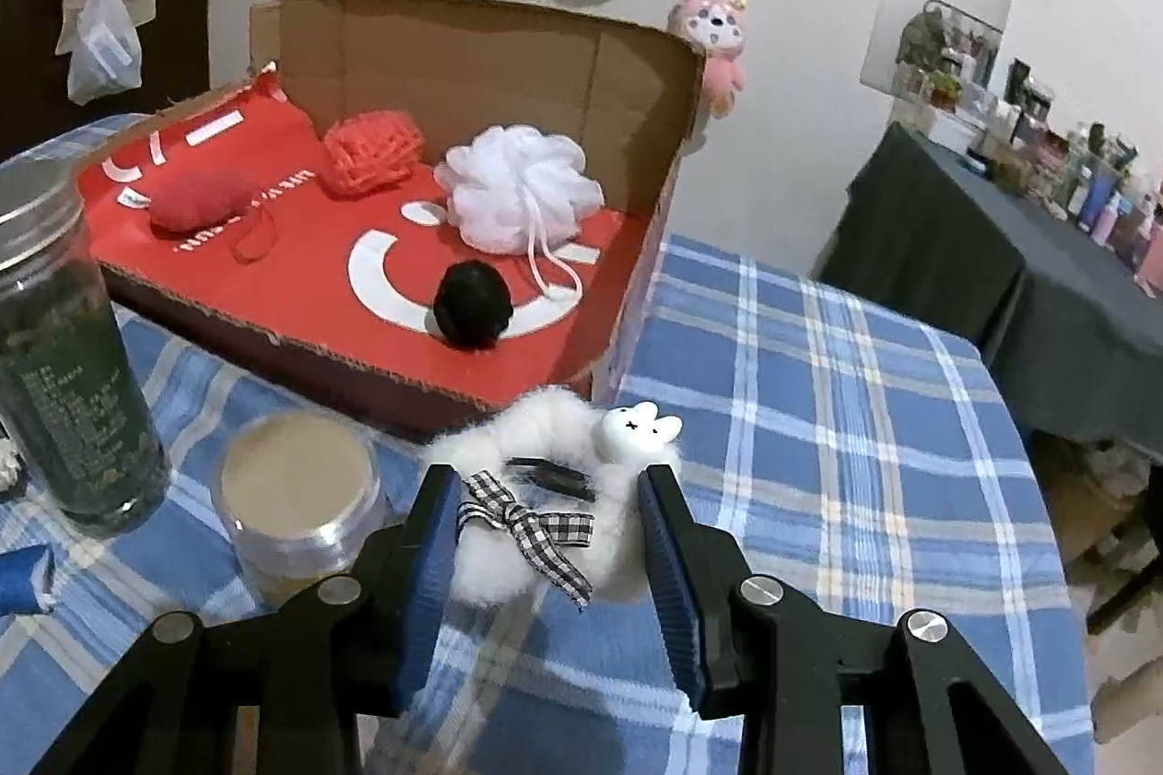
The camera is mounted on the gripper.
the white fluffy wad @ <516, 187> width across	92 mm
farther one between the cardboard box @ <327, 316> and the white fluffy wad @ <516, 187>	the white fluffy wad
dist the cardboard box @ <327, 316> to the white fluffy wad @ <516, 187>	133 mm
